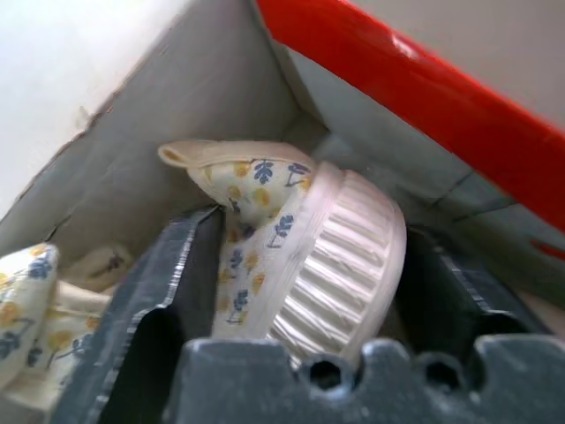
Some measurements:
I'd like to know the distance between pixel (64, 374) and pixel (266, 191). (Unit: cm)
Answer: The estimated distance from pixel (266, 191) to pixel (64, 374) is 6.6cm.
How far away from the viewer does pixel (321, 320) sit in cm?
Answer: Pixel (321, 320) has a depth from the camera of 7.3cm.
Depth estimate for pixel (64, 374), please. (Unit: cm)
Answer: The camera sees pixel (64, 374) at a depth of 8.3cm.
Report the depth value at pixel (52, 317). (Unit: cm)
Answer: The distance from the camera to pixel (52, 317) is 8.5cm.
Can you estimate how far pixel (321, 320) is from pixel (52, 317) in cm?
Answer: The distance from pixel (52, 317) to pixel (321, 320) is 6.6cm.
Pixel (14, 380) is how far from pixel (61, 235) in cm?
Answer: A straight line from pixel (61, 235) to pixel (14, 380) would be 3.6cm long.
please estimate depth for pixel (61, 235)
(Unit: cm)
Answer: Pixel (61, 235) sits 9.6cm from the camera.
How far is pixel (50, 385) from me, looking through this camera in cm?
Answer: The image puts pixel (50, 385) at a depth of 8.3cm.
